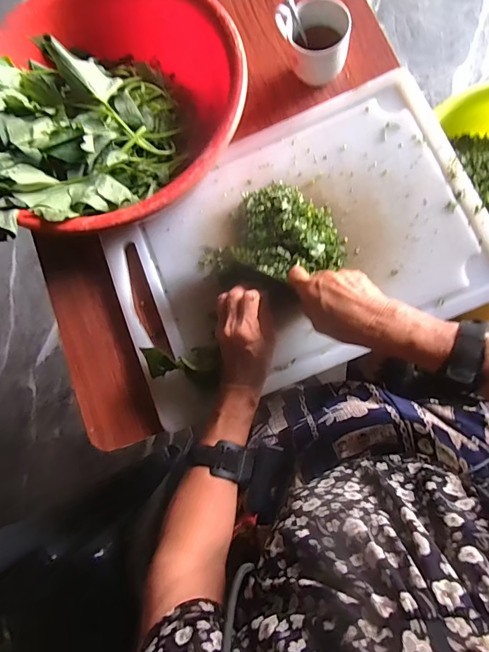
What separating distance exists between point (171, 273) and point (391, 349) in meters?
0.309

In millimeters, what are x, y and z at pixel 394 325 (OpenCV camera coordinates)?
(142, -1, 363)

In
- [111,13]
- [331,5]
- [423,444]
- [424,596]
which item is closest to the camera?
[424,596]

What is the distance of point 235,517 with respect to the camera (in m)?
0.443

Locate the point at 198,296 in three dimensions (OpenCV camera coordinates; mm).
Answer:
(-61, -41, 529)

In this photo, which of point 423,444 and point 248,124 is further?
point 248,124

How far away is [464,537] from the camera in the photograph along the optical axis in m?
0.248

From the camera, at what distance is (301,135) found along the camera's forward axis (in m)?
0.527

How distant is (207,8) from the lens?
1.467ft

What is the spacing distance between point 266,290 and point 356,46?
15.25 inches

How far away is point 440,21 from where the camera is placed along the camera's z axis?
104.1cm

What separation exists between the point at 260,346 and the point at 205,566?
21.6cm

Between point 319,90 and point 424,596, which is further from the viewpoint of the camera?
point 319,90

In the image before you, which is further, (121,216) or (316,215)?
(316,215)

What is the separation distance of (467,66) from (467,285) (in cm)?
93.9

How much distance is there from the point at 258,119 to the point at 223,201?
0.454ft

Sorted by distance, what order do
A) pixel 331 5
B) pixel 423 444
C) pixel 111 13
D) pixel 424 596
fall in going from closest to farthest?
pixel 424 596 → pixel 423 444 → pixel 331 5 → pixel 111 13

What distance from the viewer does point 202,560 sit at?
379mm

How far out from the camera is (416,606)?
0.210 meters

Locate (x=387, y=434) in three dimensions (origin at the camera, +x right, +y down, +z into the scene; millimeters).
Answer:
(151, 112, 414)

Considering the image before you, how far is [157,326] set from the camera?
0.534 m

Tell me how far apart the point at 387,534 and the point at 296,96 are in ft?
1.814

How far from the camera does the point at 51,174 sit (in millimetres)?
467
